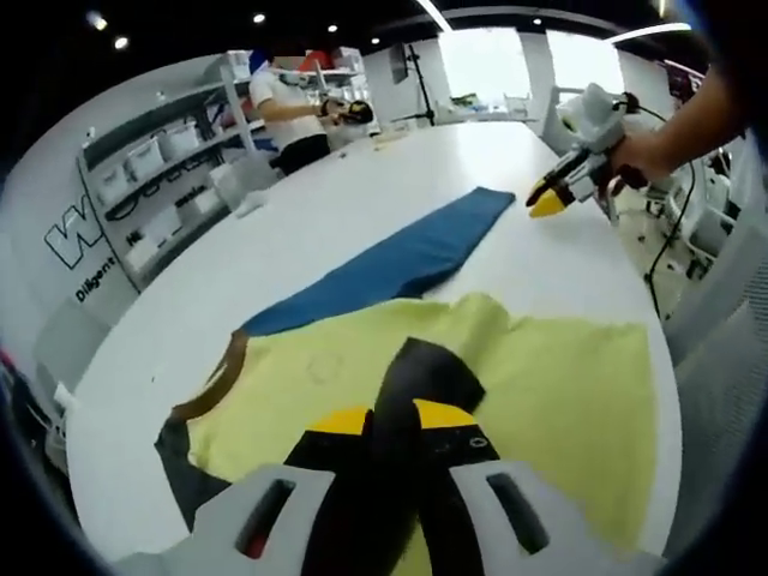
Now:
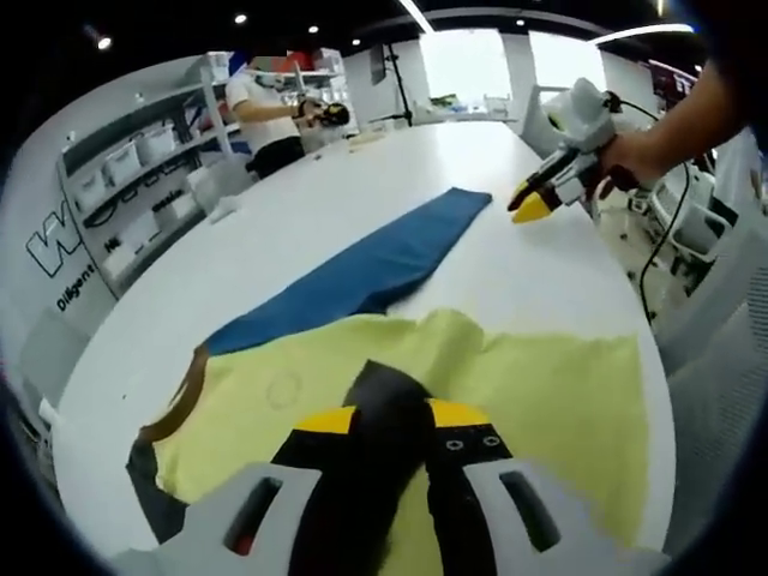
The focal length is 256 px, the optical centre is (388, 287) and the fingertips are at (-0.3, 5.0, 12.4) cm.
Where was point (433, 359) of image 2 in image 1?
[465, 338]
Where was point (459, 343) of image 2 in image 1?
[487, 325]
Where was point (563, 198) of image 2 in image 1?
[576, 195]
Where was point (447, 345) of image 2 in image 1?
[477, 326]
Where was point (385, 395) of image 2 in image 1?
[424, 369]
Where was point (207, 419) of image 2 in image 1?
[245, 397]
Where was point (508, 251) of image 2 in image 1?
[529, 245]
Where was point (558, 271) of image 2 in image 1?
[574, 264]
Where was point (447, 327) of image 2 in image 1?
[477, 310]
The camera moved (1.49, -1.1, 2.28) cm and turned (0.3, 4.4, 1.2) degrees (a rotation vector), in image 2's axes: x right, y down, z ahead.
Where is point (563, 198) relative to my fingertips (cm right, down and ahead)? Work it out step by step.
Match in image 1: (576, 195)
Lens distortion: too large to triangulate
Depth by eye ≈ 21.9 cm
Right of the camera ≈ 19.0 cm
Down from the camera ≈ -9.7 cm
From the fingertips = (right, down, depth) - fingertips = (19.0, -9.7, 21.9) - (-0.3, 5.0, 12.4) = (19.3, -14.7, 9.5) cm
If I closed now, would that point be between the fingertips? no
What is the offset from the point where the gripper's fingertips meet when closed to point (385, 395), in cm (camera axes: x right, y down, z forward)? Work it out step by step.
Match in image 1: (424, 369)
Lens distortion: too large to triangulate
Depth by eye ≈ 12.4 cm
Right of the camera ≈ -0.2 cm
Down from the camera ≈ 5.6 cm
From the fingertips = (right, down, depth) - fingertips = (-0.2, 5.6, 12.4) - (-0.3, 5.0, 12.4) = (0.1, 0.6, 0.0) cm
If I closed now, would that point be between the fingertips? yes
